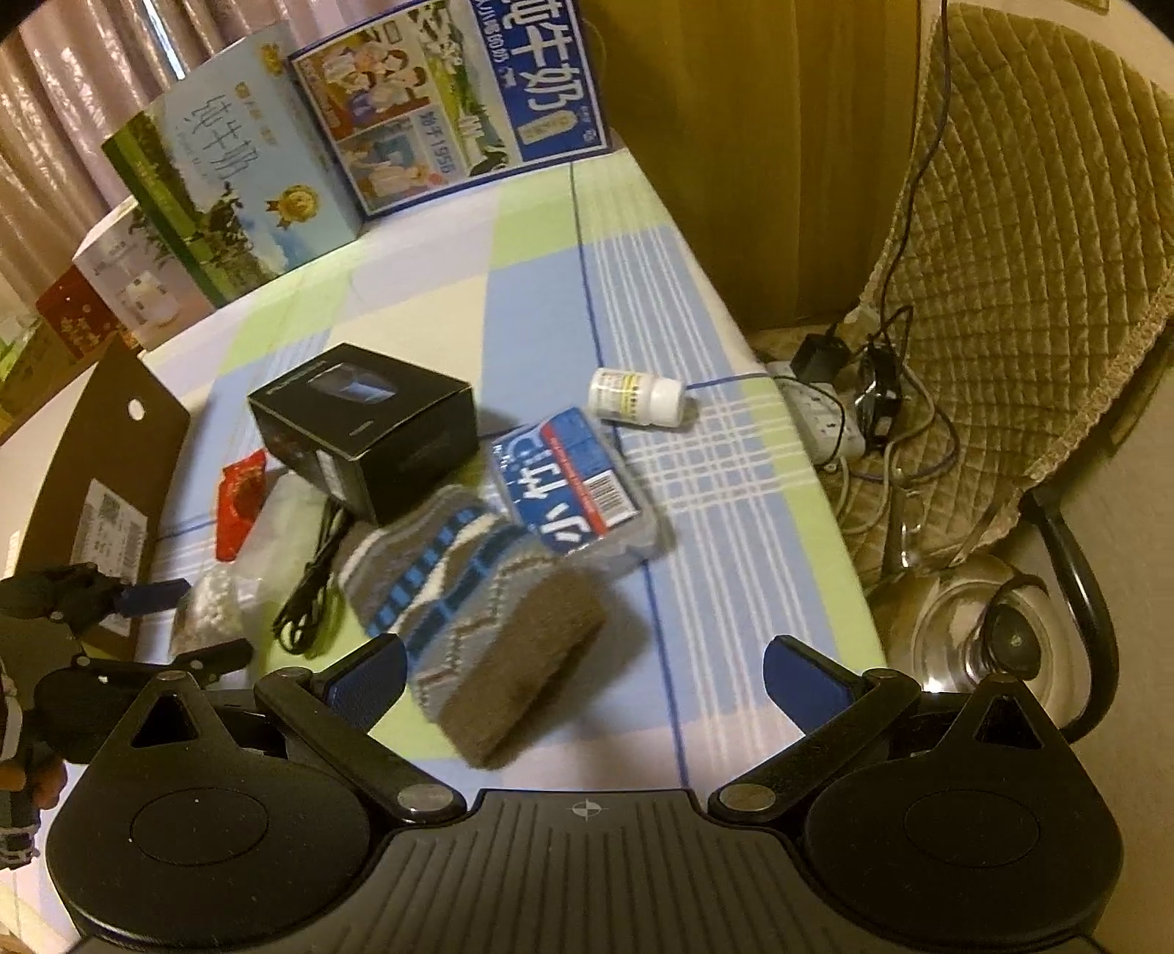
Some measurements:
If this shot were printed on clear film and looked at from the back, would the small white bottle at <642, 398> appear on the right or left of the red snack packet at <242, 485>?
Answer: left
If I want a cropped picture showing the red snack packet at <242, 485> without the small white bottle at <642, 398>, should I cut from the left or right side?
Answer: right
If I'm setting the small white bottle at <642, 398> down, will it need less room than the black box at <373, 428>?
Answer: yes
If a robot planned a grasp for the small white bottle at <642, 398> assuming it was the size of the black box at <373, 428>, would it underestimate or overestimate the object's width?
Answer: overestimate
